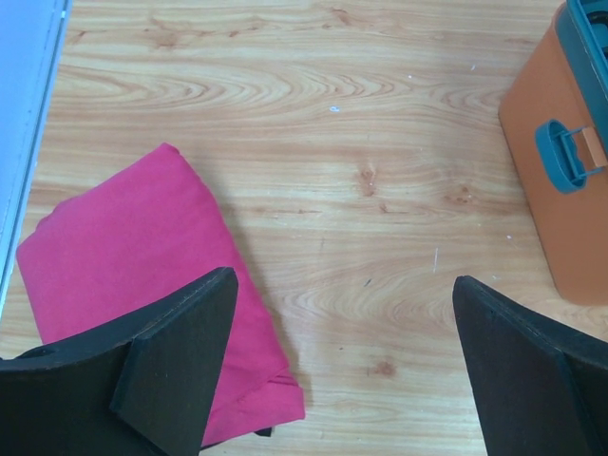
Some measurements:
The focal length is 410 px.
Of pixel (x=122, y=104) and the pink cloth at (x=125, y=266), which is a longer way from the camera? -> Pixel (x=122, y=104) is farther.
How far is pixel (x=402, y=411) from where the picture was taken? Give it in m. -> Roughly 0.334 meters from the viewpoint.
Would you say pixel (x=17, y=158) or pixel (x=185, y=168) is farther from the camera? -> Pixel (x=17, y=158), it's more distant.
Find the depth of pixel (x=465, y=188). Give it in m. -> Its depth is about 0.370 meters.
